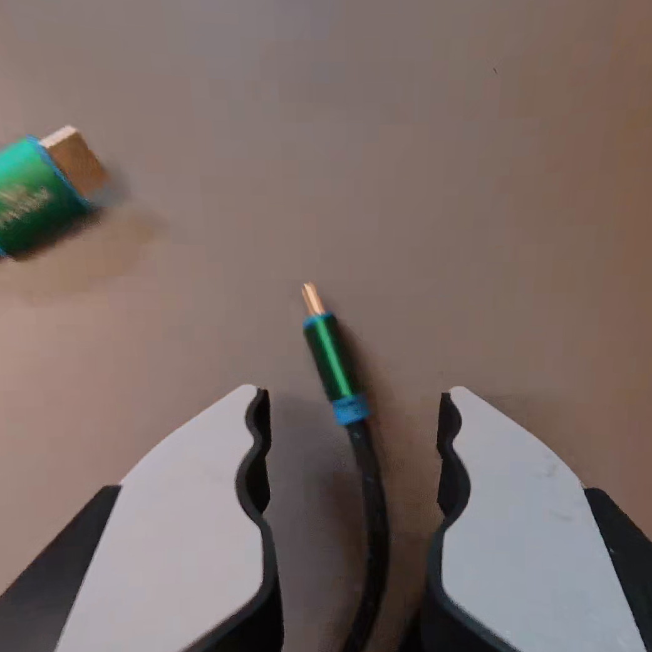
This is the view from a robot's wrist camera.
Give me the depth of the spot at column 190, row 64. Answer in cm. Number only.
16.9
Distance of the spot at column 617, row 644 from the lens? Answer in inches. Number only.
2.2
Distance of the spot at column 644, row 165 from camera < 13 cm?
no
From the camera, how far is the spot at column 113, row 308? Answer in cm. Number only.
15.7
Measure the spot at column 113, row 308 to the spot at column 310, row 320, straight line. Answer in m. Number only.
0.059
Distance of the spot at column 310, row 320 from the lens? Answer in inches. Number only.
5.9
